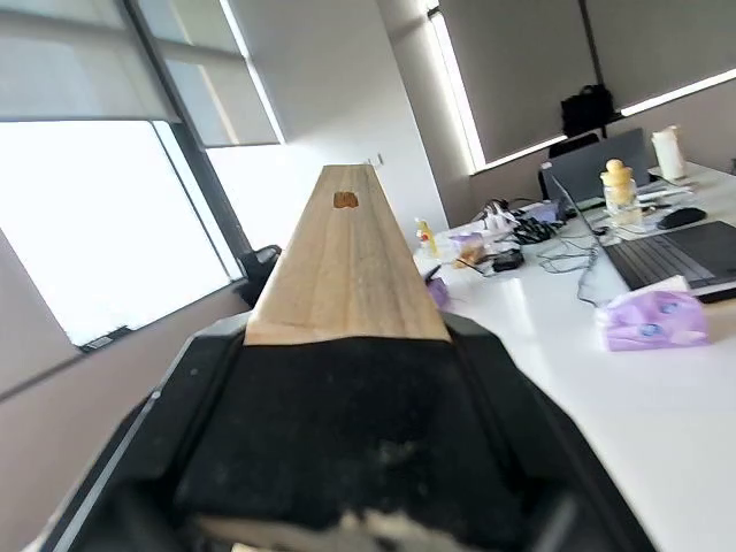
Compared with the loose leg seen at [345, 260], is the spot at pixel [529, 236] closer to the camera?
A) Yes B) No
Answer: B)
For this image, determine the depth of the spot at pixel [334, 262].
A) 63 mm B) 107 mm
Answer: B)
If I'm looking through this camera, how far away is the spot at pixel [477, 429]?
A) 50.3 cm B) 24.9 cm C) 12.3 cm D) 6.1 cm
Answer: D)
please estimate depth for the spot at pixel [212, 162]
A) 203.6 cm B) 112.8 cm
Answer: A)
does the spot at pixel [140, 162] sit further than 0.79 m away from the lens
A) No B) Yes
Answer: B)
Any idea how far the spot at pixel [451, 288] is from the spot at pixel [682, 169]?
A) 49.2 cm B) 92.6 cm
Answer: B)
